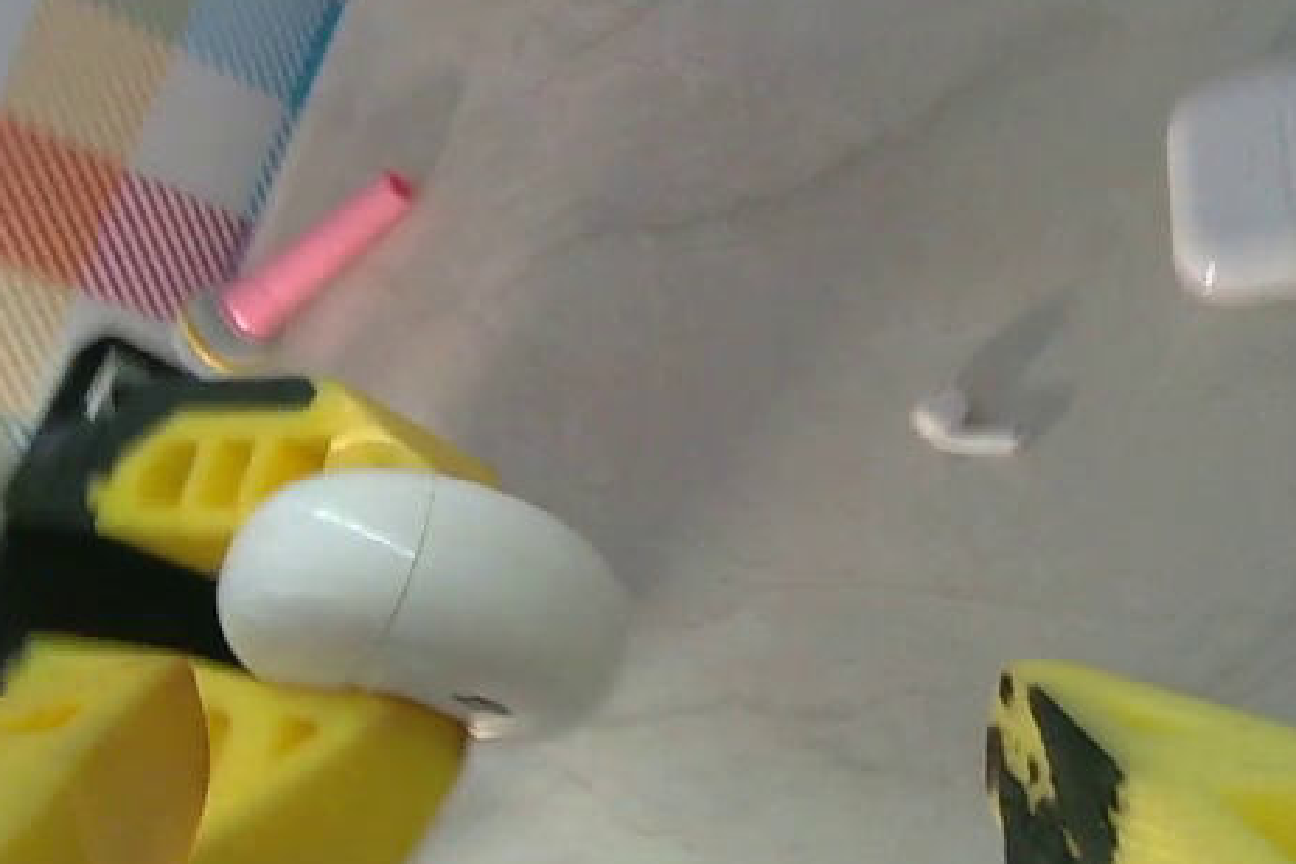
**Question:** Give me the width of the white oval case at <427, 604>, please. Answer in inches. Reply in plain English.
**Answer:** The width across the white oval case at <427, 604> works out to 1.0in.

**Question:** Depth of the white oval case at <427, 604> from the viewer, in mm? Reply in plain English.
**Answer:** The white oval case at <427, 604> sits 117mm from the camera.

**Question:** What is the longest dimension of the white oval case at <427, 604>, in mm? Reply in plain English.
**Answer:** Measured along its longest side, the white oval case at <427, 604> is about 46mm.

